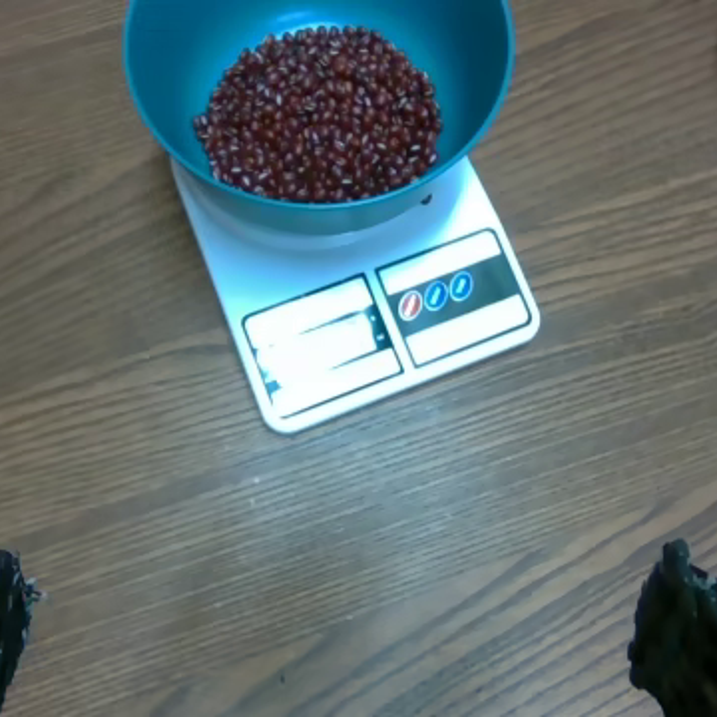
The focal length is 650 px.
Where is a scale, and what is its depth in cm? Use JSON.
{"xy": [369, 309], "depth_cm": 33.0}
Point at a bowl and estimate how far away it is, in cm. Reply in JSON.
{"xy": [188, 36], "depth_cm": 31.0}
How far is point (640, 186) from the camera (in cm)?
37.4
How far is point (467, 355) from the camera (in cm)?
33.1
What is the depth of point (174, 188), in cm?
36.8
